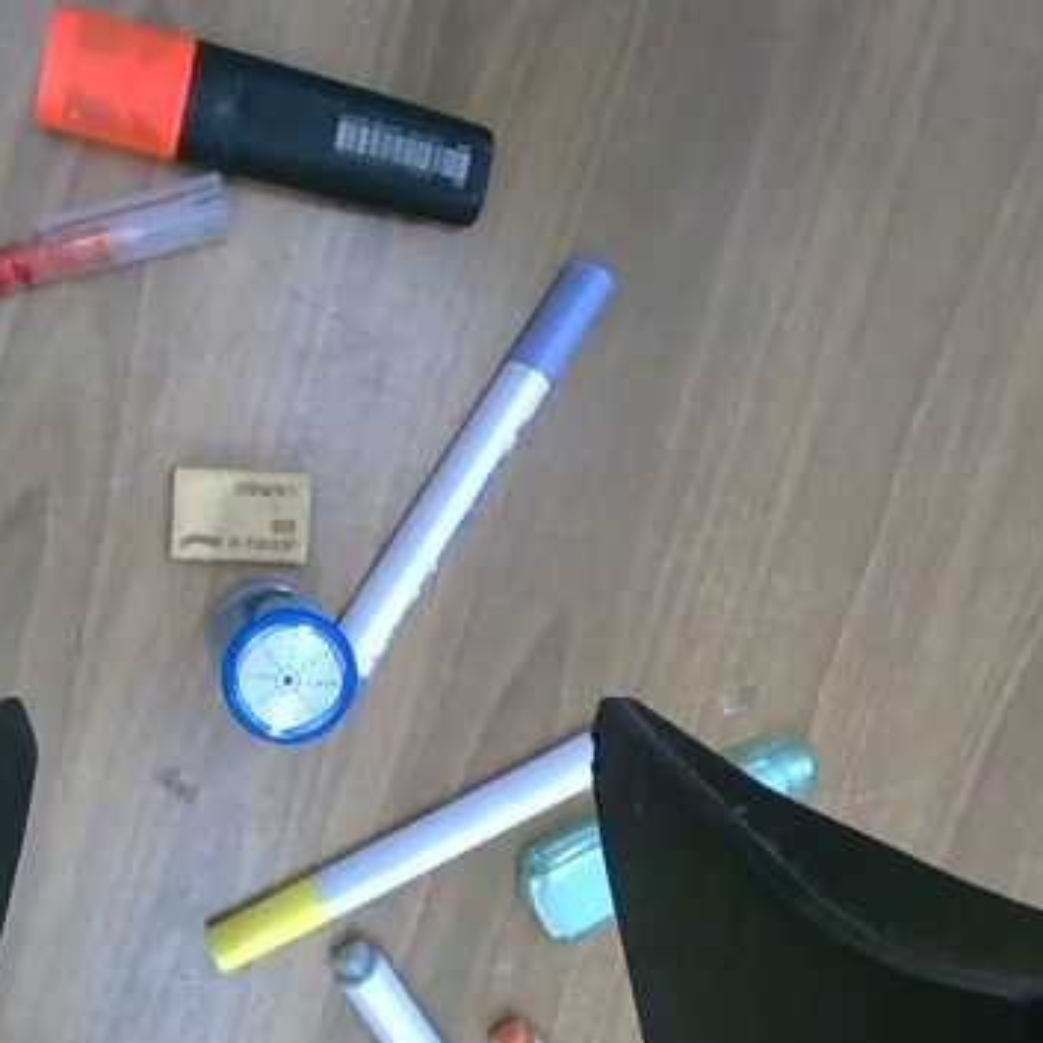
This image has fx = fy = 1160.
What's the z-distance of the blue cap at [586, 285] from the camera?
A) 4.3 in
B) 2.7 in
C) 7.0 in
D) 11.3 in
D)
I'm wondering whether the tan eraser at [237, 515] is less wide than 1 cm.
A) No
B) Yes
A)
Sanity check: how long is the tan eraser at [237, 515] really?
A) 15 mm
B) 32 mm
B)
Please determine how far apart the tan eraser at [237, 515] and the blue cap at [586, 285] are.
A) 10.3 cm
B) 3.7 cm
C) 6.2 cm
A)
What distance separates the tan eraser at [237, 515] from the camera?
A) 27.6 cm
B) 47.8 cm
A)
